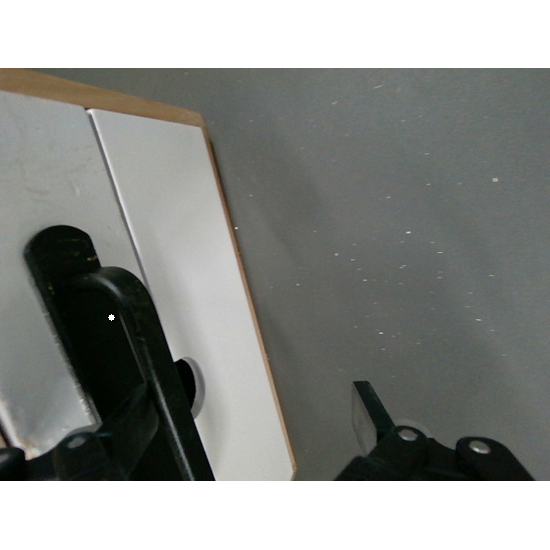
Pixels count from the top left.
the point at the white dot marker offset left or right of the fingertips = Left: 2.6 inches.
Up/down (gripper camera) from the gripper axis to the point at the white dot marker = Up.
